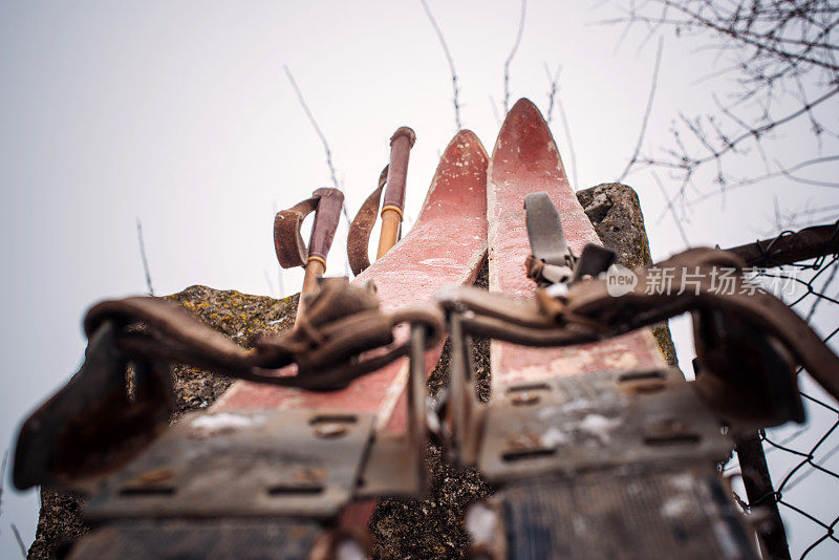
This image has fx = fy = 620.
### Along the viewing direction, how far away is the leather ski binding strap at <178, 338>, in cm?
Roughly 19.9 cm.

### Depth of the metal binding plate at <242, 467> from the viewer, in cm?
Roughly 18.3 cm.

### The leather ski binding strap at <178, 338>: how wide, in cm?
Roughly 2.2 cm.

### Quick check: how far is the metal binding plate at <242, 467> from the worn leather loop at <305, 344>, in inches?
Roughly 1.6 in.

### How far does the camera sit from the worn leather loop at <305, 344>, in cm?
Roughly 19.5 cm.

